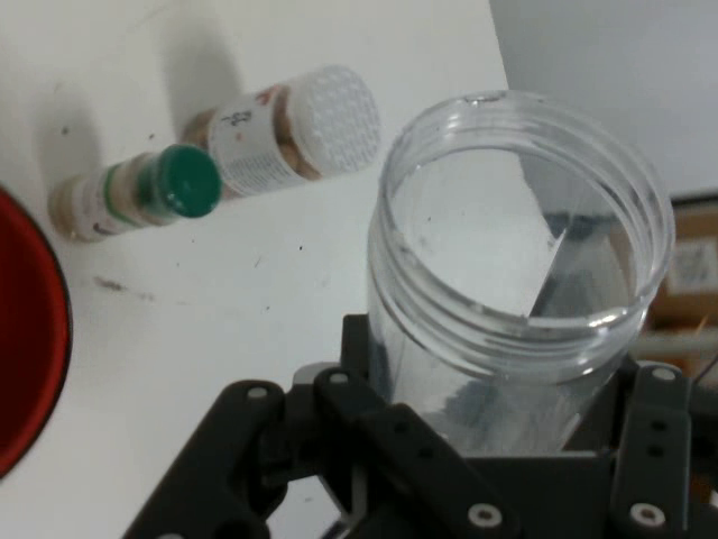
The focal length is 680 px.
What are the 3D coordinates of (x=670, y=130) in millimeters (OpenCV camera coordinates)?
(413, -183, 911)

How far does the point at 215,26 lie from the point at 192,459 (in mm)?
424

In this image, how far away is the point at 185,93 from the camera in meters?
0.456

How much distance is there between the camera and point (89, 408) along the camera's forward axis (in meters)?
0.388

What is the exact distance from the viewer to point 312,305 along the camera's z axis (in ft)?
1.741

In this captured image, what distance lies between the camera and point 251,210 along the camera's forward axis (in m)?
0.492

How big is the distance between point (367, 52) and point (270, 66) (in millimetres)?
125

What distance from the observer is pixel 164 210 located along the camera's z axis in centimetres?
33.0

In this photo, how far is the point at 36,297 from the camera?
1.053 ft

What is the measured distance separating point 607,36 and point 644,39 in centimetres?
4.5

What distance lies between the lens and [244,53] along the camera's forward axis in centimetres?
49.8

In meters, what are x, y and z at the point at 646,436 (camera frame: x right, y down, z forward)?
(0.049, 0.029, 0.117)

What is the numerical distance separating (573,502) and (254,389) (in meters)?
0.066

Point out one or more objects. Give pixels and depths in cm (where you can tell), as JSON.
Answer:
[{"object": "jar", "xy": [521, 271]}, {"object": "small green-capped spice bottle", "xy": [140, 191], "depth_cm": 32.9}]

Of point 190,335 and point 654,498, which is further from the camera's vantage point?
point 190,335

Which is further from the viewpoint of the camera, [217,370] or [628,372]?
[217,370]

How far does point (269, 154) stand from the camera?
40.0 centimetres

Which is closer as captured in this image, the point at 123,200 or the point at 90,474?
the point at 123,200
